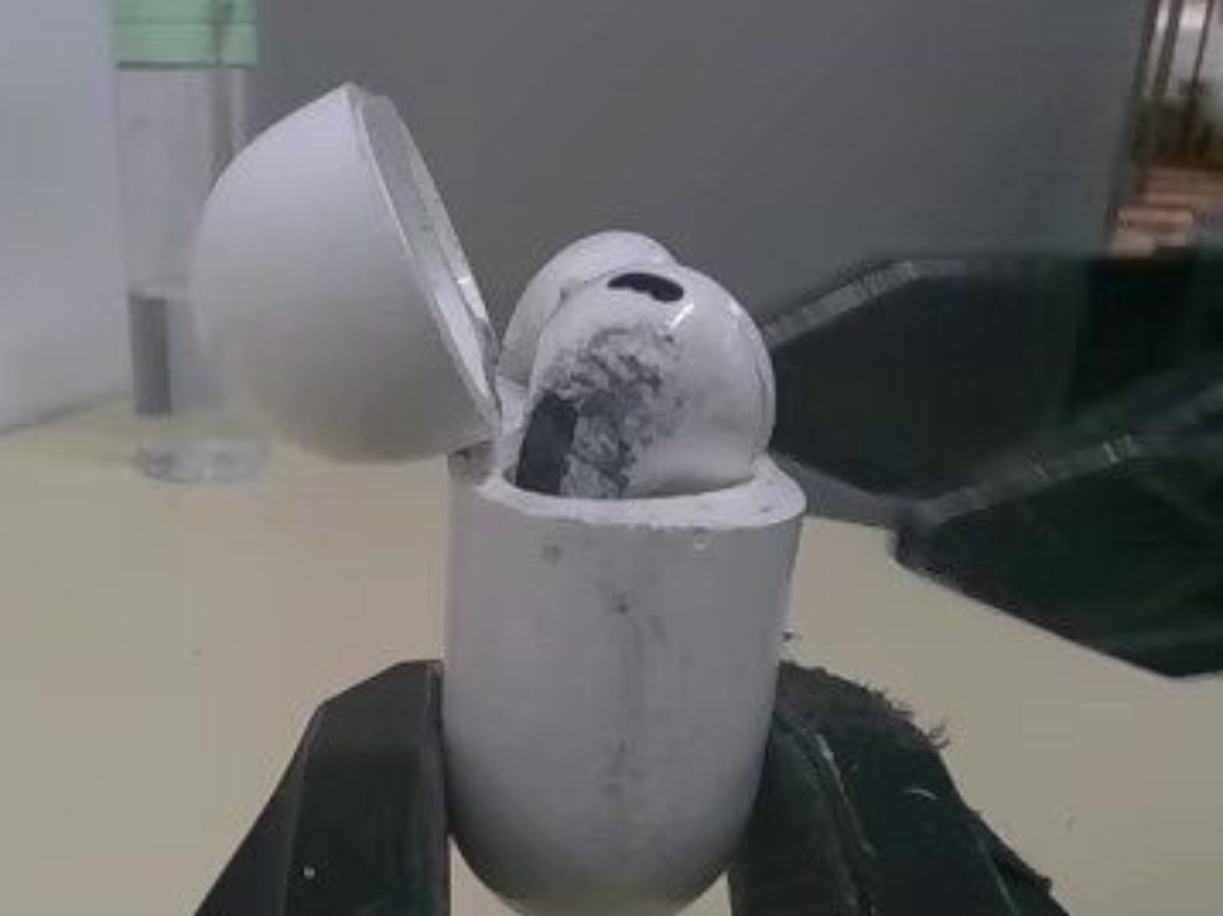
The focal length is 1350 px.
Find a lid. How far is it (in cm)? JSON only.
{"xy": [175, 15], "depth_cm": 65.8}
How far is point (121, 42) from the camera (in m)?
0.667
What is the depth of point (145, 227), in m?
0.686
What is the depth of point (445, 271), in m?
0.082
